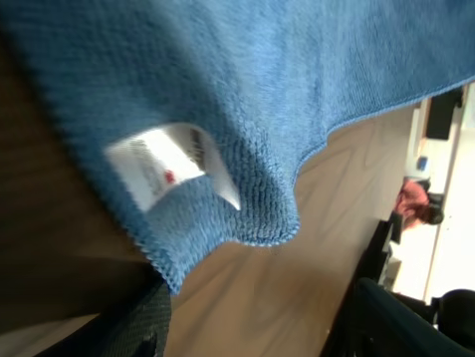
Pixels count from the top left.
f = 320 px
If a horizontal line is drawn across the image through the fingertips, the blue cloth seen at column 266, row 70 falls above it.
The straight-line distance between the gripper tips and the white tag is 4.7 cm.
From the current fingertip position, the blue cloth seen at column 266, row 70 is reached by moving 0.5 cm to the right, 5.5 cm up and 6.1 cm forward.
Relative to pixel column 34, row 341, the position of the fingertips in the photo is higher.
